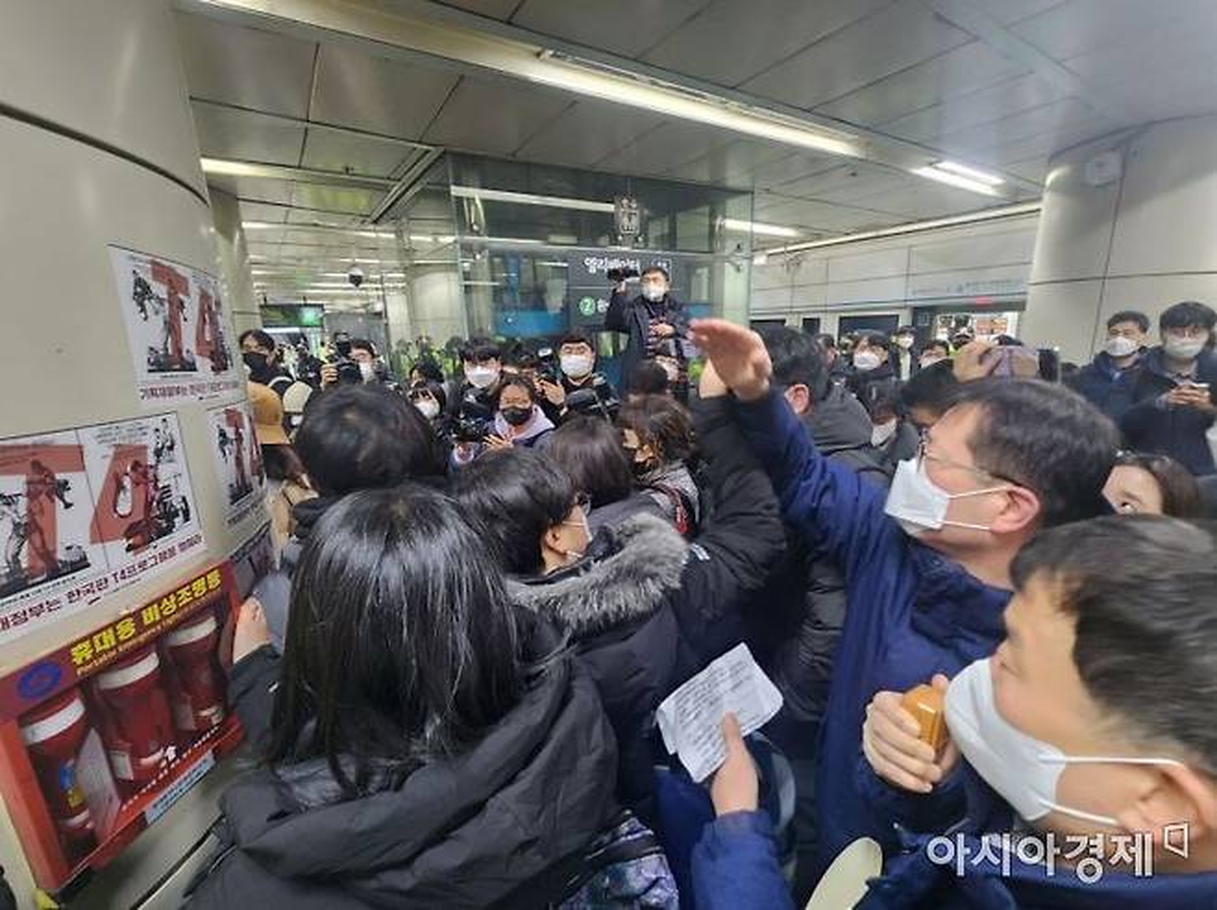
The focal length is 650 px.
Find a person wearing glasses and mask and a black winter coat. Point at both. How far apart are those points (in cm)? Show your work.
Person wearing glasses and mask: pixel (914, 553), depth ≈ 110.5 cm
Black winter coat: pixel (663, 596), depth ≈ 101.7 cm
Offset in the image plane ≈ 43.6 cm
Depth offset = 110.5 − 101.7 = 8.8 cm
Straight-line distance = √(offset in the image plane² + depth offset²) = √(43.6² + 8.8²) = 44.5 cm
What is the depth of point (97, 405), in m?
0.878
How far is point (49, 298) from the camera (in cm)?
82.7
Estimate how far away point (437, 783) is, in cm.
68.3
